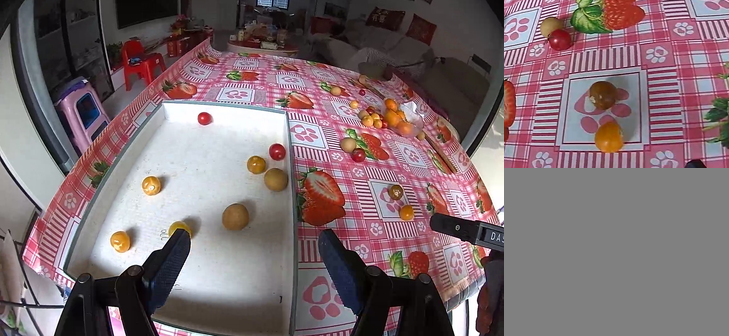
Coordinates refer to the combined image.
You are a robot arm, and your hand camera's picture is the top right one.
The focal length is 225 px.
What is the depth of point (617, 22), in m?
0.224
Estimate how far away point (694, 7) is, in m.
0.201
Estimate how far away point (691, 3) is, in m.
0.205
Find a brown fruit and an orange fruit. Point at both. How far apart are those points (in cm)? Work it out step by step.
Brown fruit: pixel (602, 95), depth ≈ 17.0 cm
Orange fruit: pixel (609, 137), depth ≈ 15.4 cm
Difference across the image ≈ 3.0 cm
Depth difference = 17.0 − 15.4 = 1.6 cm
Total distance = √(difference across the image² + depth difference²) = √(3.0² + 1.6²) = 3.4 cm
